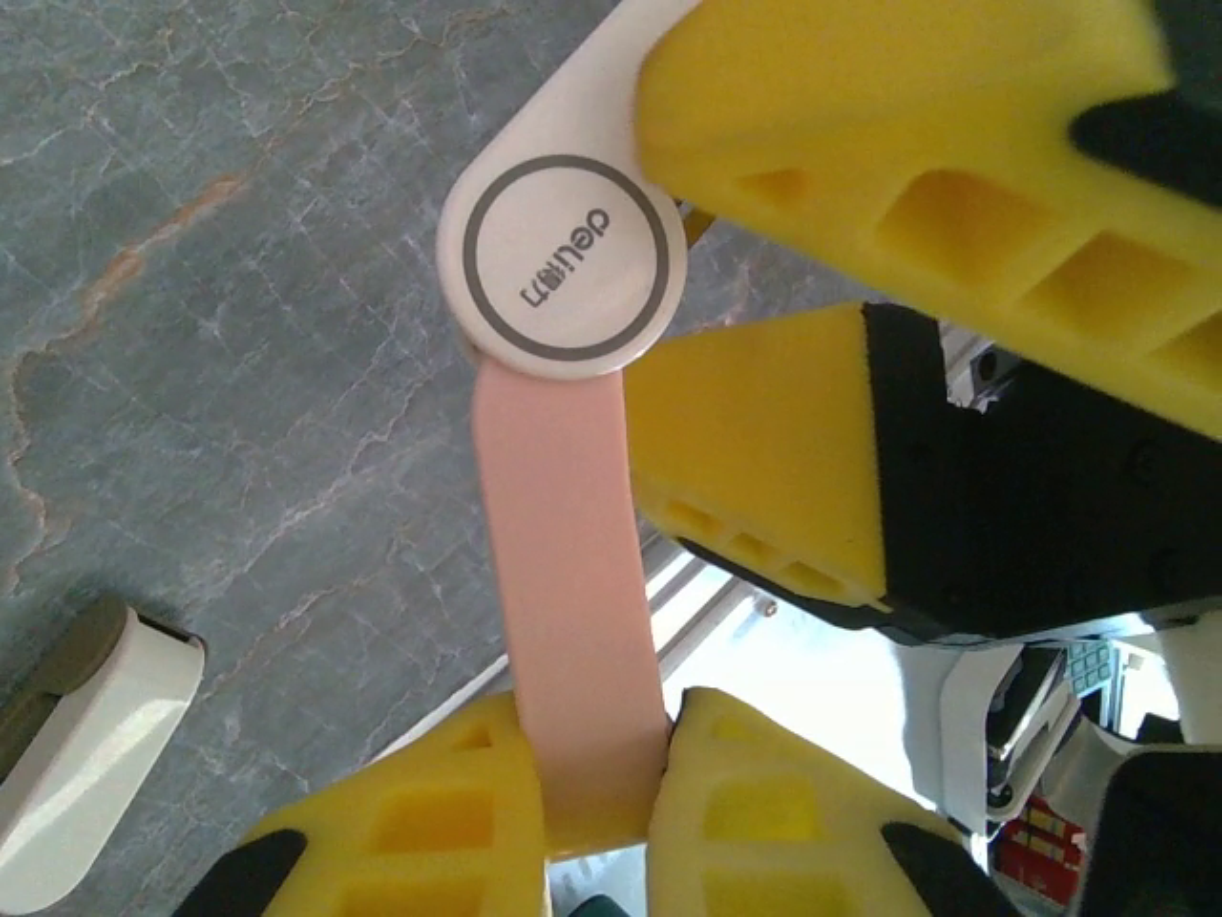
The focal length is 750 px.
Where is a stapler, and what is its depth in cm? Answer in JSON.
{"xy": [100, 774], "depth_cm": 17.4}
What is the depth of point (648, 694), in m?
0.079
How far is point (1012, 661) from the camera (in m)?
0.631
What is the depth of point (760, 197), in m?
0.065
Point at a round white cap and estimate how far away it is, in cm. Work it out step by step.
Pixel: (564, 258)
Endpoints: (558, 379), (568, 60)
Size in pixels = √((568 − 558)² + (379 − 60)²) = 319 px
Physical size ≈ 3.3 cm
Depth = focal length × physical size ÷ size in pixels = 750 × 3.3 ÷ 319 = 7.8 cm
